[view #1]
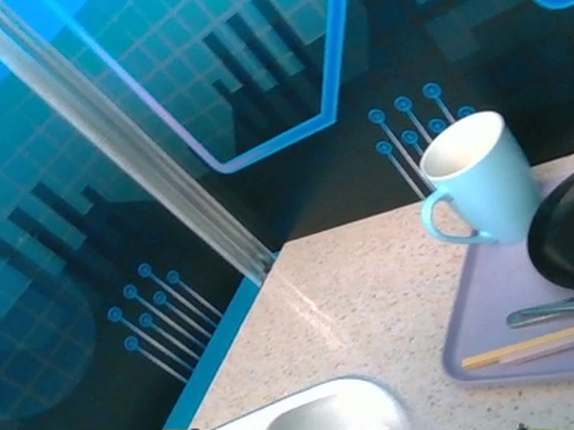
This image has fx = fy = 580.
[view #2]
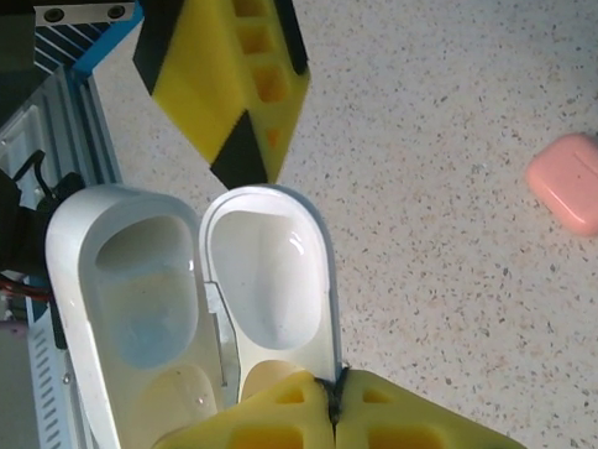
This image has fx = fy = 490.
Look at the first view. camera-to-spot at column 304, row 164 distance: 73.9 centimetres.
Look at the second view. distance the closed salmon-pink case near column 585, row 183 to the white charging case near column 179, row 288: 25.1 centimetres.
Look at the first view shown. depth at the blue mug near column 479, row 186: 47.9 centimetres.
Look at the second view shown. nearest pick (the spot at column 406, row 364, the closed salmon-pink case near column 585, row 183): The closed salmon-pink case near column 585, row 183.
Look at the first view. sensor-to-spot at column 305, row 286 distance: 74.4 centimetres.
